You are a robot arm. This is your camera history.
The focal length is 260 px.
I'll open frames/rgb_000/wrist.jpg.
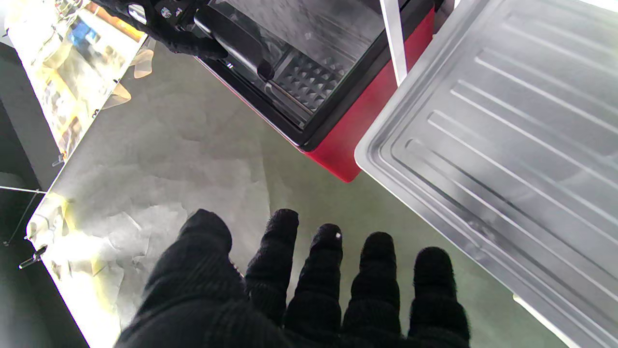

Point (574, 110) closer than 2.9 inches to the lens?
No
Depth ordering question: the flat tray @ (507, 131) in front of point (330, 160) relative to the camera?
Yes
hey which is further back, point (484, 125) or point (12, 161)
Point (12, 161)
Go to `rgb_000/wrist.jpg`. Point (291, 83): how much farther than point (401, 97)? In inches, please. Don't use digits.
Twelve inches
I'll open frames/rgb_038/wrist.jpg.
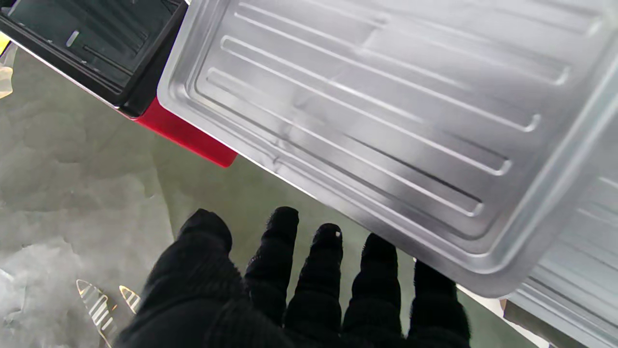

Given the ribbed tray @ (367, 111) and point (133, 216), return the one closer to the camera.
The ribbed tray @ (367, 111)
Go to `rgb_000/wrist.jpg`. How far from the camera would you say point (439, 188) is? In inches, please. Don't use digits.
Seven inches
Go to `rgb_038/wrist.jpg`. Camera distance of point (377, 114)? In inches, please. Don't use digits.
Five inches
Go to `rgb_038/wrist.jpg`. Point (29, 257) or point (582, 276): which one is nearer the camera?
Point (582, 276)
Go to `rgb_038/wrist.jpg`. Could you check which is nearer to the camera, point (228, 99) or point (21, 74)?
Point (228, 99)
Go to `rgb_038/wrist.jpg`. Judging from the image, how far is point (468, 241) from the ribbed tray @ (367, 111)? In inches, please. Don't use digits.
Three inches
